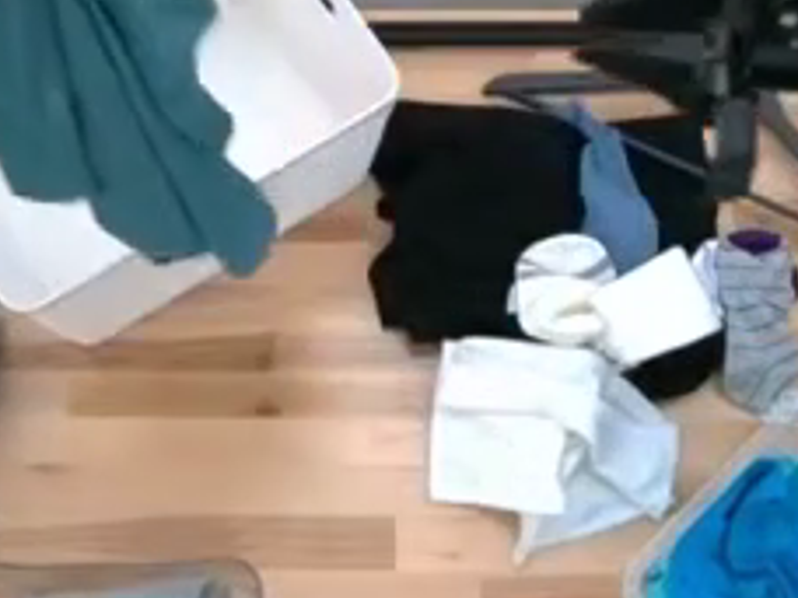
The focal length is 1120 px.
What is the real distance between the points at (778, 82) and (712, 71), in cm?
4.0
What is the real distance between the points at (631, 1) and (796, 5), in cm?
11.3
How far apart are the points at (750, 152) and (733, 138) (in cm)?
1.1
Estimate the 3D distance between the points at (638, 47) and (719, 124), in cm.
7.5
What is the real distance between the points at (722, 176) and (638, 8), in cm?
11.9
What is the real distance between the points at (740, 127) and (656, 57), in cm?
6.9
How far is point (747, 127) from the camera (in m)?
0.56
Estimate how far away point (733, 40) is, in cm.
59.7
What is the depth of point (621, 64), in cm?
61.6
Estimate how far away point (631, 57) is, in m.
0.61
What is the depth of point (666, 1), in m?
0.63
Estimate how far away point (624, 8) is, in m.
0.64
